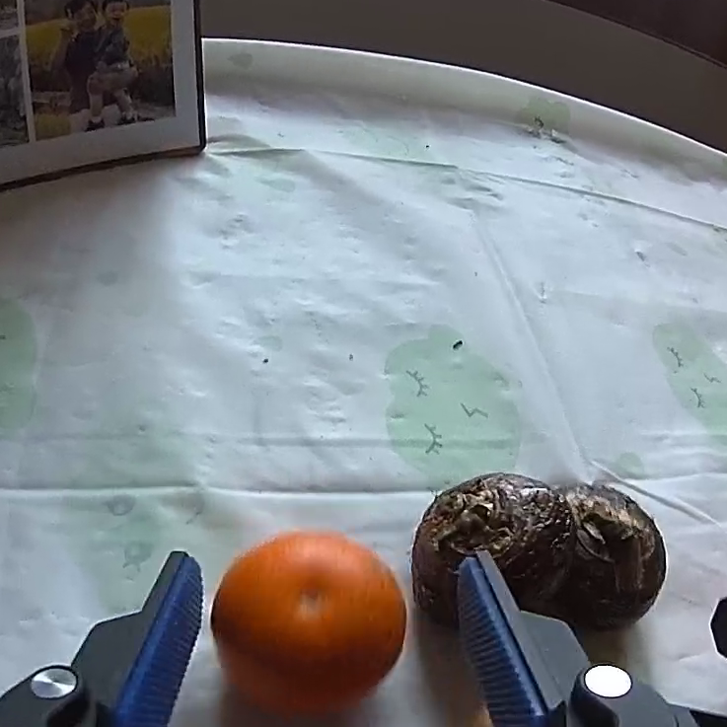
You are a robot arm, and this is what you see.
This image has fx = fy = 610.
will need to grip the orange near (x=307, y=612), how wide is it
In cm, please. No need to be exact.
Close to 4 cm.
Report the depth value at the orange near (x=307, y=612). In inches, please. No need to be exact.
I'd estimate 4 in.
